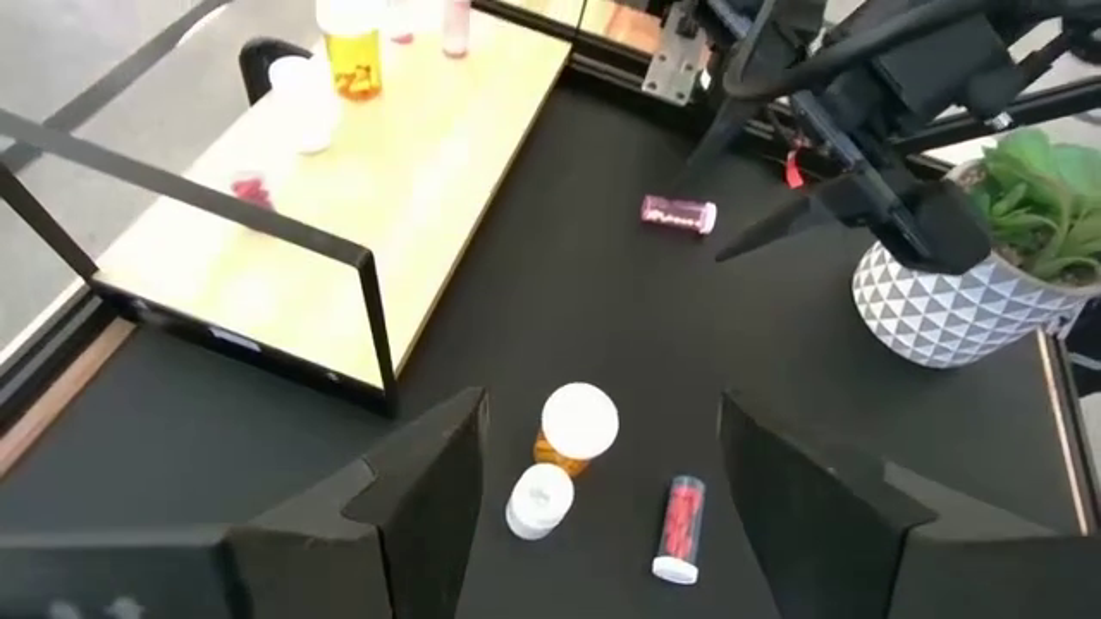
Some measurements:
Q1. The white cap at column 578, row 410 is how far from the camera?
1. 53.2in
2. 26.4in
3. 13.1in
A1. 3. 13.1in

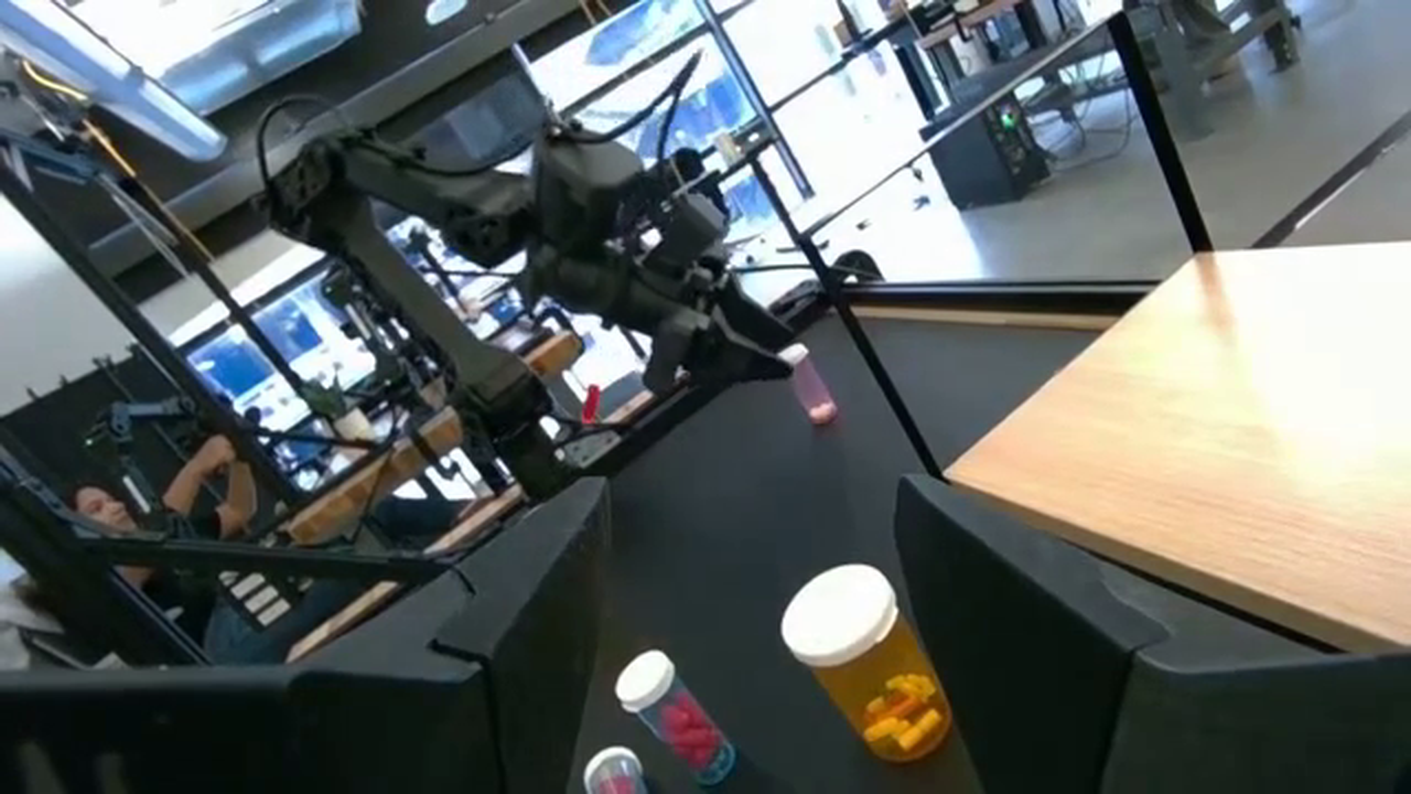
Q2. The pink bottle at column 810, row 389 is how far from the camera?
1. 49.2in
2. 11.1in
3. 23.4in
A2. 3. 23.4in

